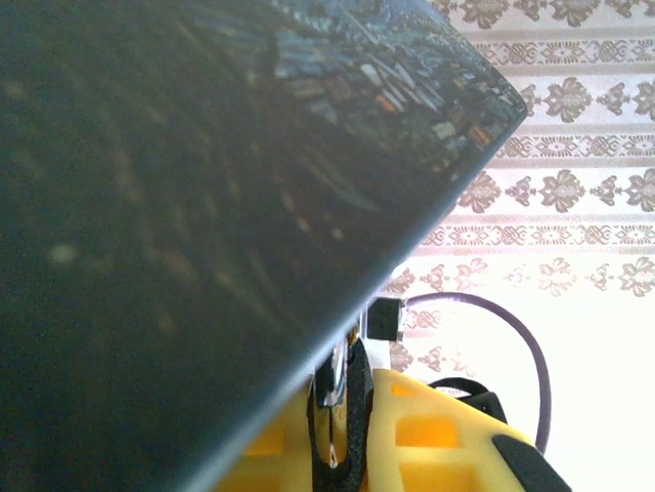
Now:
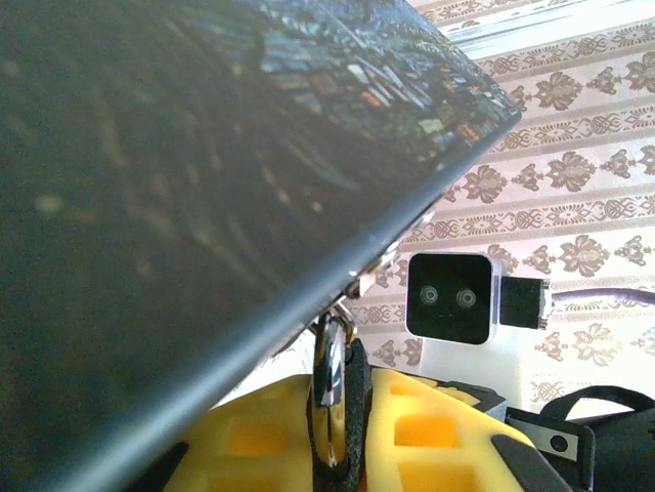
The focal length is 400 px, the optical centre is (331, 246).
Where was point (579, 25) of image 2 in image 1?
out of view
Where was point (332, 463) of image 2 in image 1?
moved
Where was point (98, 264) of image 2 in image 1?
moved
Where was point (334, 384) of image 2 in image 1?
moved
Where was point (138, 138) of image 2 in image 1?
moved
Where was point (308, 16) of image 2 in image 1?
moved
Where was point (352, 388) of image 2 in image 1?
on the gripper
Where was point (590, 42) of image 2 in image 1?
out of view
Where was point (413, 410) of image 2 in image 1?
on the gripper
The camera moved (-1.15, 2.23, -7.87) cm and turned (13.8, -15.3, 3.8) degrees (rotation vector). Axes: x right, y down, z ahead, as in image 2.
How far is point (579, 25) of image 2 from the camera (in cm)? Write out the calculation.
In image 1: out of view, so can't triangulate
Depth ≈ 66.2 cm
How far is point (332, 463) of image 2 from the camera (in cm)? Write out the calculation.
In image 1: it moved, so can't triangulate
Depth ≈ 6.8 cm
